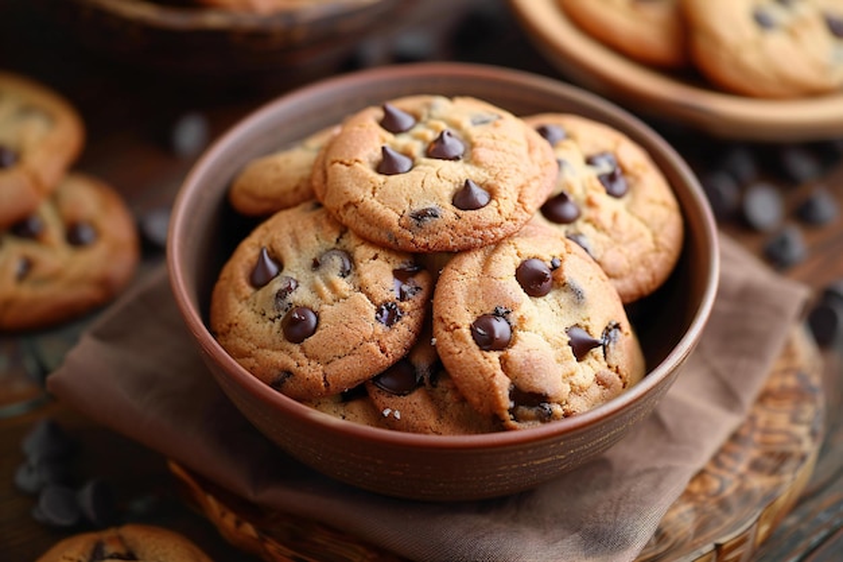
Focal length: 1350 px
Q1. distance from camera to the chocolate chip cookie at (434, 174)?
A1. About 0.388 m.

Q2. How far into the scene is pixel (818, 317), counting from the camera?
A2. About 0.509 m.

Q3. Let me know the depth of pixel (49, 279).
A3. About 0.506 m.

